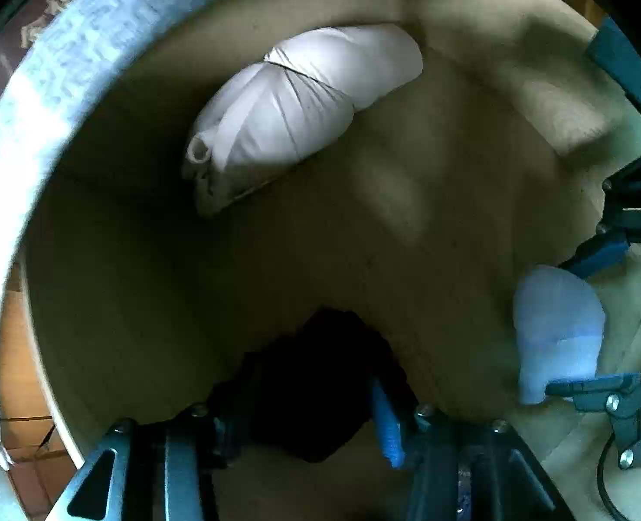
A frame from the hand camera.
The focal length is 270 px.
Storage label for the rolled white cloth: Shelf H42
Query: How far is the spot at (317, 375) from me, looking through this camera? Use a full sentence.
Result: The camera sees the spot at (317, 375) at a depth of 16.6 cm.
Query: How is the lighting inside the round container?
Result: Dim, with patchy shadows
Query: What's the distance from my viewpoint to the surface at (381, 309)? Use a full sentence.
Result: From where the picture was taken, the surface at (381, 309) is about 17.3 cm away.
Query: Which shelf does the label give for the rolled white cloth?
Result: The label says it goes on shelf H42.
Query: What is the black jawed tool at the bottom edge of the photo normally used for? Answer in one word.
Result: Gripping
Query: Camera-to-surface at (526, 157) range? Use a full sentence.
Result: As far as I can tell, the surface at (526, 157) is 15.4 cm from the camera.
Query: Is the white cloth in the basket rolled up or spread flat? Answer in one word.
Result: Rolled
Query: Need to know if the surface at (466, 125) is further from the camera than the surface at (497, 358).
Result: Yes.
